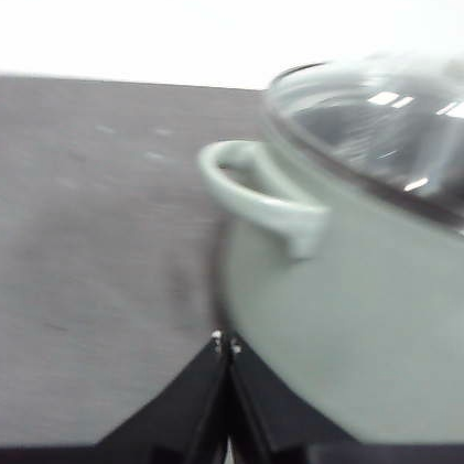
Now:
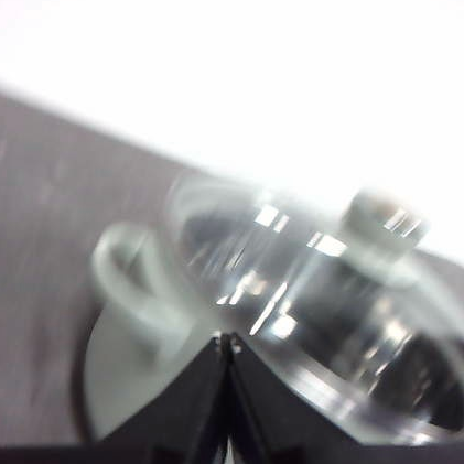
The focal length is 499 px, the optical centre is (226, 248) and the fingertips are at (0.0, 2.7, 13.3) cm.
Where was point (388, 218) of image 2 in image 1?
out of view
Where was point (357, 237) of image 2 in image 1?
out of view
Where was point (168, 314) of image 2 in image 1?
[297, 204]
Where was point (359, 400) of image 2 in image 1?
out of view
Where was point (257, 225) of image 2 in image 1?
[376, 106]
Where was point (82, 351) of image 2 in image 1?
[219, 277]
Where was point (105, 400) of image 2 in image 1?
[250, 309]
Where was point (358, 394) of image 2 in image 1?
out of view
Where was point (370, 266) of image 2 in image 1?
out of view
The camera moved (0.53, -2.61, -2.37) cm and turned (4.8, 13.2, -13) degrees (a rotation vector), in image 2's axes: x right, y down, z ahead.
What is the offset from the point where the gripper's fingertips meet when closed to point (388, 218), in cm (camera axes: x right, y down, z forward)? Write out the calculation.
In image 1: out of view, so can't triangulate
Depth by eye ≈ 27.8 cm
Right of the camera = (x − centre x) × depth / focal length = (388 − 226) × 27.8 / 499 = 9.0 cm
Down from the camera = (y − centre y) × depth / focal length = (218 − 248) × 27.8 / 499 = -1.7 cm
Offset = (right, down, depth) − fingertips = (9.0, -1.7, 27.8) − (0.0, 2.7, 13.3) = (9.0, -4.4, 14.5) cm
Between the fingers? no
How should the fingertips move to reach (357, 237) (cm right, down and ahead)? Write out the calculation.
In image 1: out of view, so can't triangulate
Depth by eye ≈ 28.8 cm
Right of the camera = (x − centre x) × depth / focal length = (357 − 226) × 28.8 / 499 = 7.6 cm
Down from the camera = (y − centre y) × depth / focal length = (237 − 248) × 28.8 / 499 = -0.6 cm
Offset = (right, down, depth) − fingertips = (7.6, -0.6, 28.8) − (0.0, 2.7, 13.3) = (7.6, -3.3, 15.5) cm
Between the fingers? no
